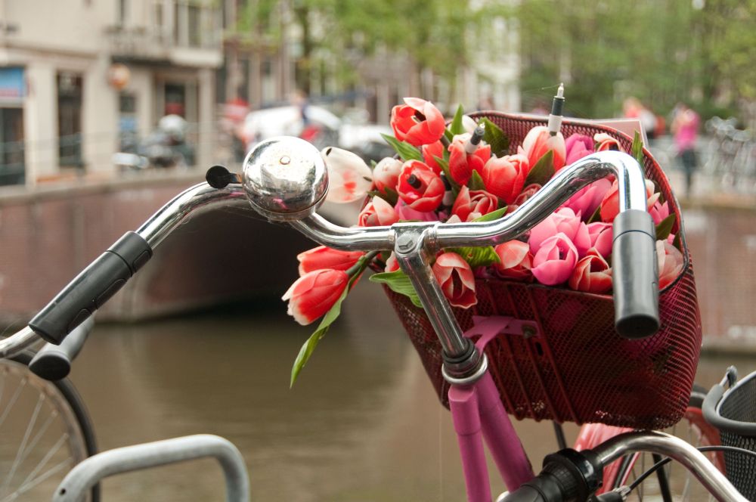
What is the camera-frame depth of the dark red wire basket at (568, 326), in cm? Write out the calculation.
Edges: (436, 396), (691, 262)
Real size parallel to the image plane ~ 26.8 cm
Size in pixels = sqrt((691 - 436)**2 + (396 - 262)**2) = 288 px
Focal length ~ 1560 px
Distance from the camera = focal length * real size / size in pixels = 1560 * 26.8 / 288 = 145.2 cm
